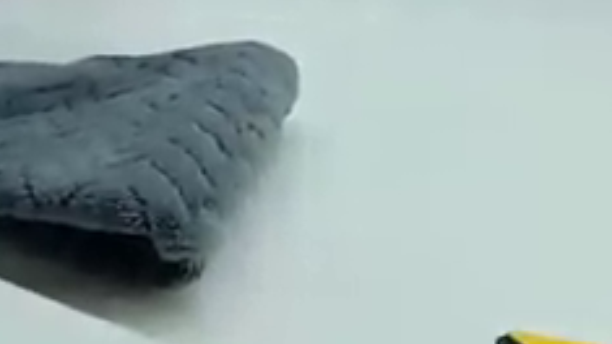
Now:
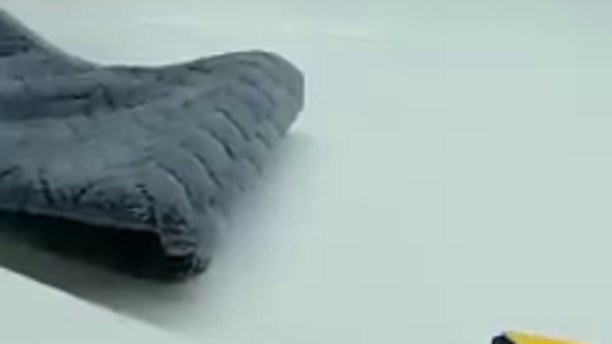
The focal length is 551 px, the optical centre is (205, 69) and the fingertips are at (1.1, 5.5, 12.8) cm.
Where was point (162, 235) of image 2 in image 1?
[156, 240]
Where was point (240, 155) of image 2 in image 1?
[235, 151]
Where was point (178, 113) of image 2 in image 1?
[166, 105]
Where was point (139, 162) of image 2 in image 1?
[129, 162]
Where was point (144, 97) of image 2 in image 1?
[127, 86]
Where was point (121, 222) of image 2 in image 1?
[111, 227]
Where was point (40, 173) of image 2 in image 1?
[24, 176]
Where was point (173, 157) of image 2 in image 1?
[164, 155]
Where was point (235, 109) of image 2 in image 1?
[227, 102]
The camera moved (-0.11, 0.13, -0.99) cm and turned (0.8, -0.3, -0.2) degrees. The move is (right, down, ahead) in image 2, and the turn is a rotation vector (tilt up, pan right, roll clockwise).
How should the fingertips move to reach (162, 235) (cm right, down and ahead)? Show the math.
In image 1: (156, 240)
Lens distortion: small
With the camera's turn undone = (156, 240) rotated by (-0.8, 0.3, 0.2) degrees = (158, 248)
Parallax in y = 248 - 235 = 13 px
Pixels from centre = 248 - 69 = 179 px
Depth = (focal length * move down - pixels from centre * move ahead) / parallax = (551 * 0.13 - 179 * (-0.99)) / 13 = (71.63 - (-177.21)) / 13 = 248.84 / 13 = 19.1 cm
Right of the camera: about -1.5 cm
Down from the camera: about 6.0 cm
From the fingertips = (right, down, depth) - fingertips = (-1.5, 6.0, 19.1) - (1.1, 5.5, 12.8) = (-2.6, 0.5, 6.3) cm
Between the fingers? no
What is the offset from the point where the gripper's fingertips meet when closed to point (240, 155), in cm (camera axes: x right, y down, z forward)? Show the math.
In image 1: (235, 151)
Lens distortion: small
With the camera's turn undone = (235, 151) rotated by (-0.8, 0.3, 0.2) degrees = (238, 159)
Parallax in y = 159 - 155 = 4 px, too small to triangulate
Depth by eye: about 23.4 cm
Right of the camera = (x - centre x) * depth / focal length = (240 - 205) * 23.4 / 551 = 1.5 cm
Down from the camera = (y - centre y) * depth / focal length = (155 - 69) * 23.4 / 551 = 3.7 cm
From the fingertips = (right, down, depth) - fingertips = (1.5, 3.7, 23.4) - (1.1, 5.5, 12.8) = (0.4, -1.8, 10.6) cm
Between the fingers? no
